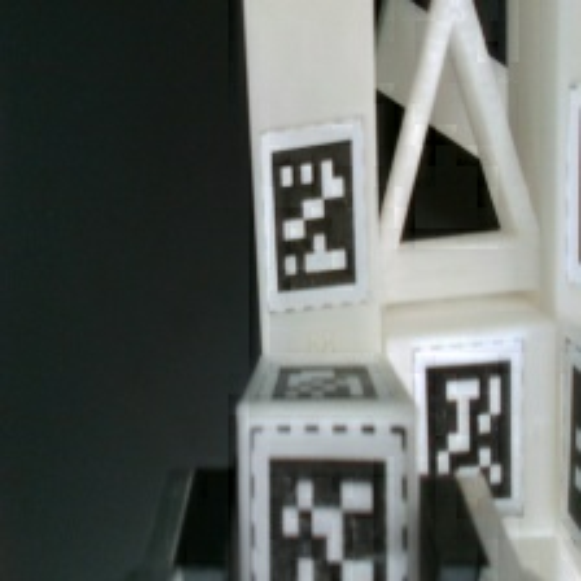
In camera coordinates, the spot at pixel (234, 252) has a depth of 0.206 m.
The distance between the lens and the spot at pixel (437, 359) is 0.104 m.
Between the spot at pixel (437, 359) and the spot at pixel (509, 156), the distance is 0.034 m.
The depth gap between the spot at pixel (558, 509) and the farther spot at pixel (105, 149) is 0.099 m.
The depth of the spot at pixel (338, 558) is 0.070 m.
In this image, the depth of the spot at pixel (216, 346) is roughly 0.216 m.
